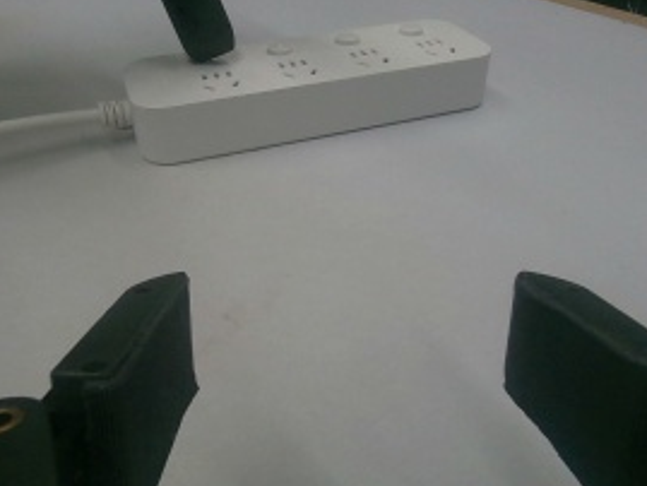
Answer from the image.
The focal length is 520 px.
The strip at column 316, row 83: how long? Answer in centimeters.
I'd say 19.0 centimeters.
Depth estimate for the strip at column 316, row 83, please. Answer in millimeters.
About 262 millimeters from the camera.
